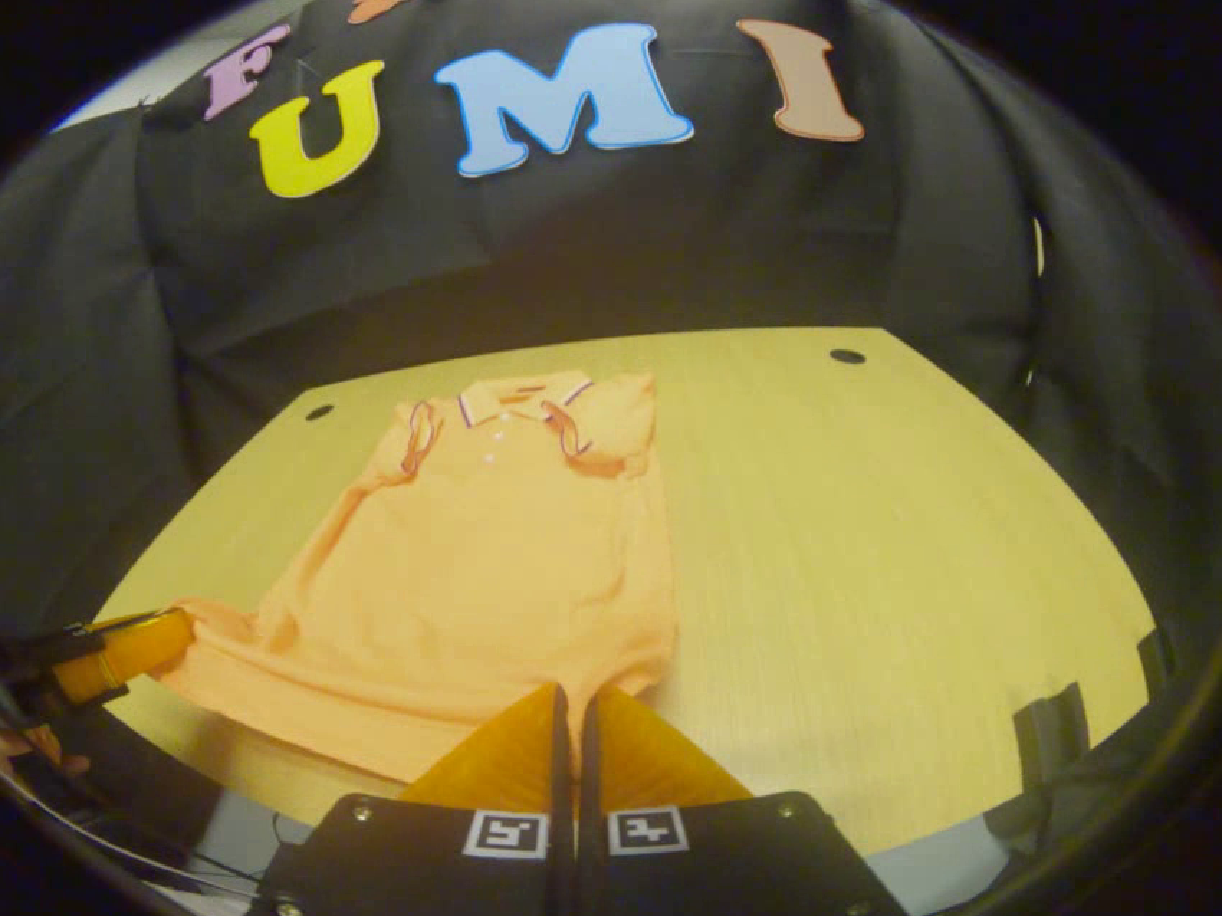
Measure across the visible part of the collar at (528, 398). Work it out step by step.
Real size ≈ 15.4 cm
Endpoints: (458, 406), (580, 393)
Size in pixels = √((580 − 458)² + (406 − 393)²) = 123 px
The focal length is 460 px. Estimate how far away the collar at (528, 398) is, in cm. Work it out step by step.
Distance from the camera = focal length × real size / size in pixels = 460 × 15.4 / 123 = 57.6 cm
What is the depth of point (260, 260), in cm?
60.2
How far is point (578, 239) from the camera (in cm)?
58.1
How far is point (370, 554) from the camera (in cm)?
37.2
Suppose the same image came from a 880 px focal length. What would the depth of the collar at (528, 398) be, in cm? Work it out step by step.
Distance from the camera = focal length × real size / size in pixels = 880 × 15.4 / 123 = 110.2 cm
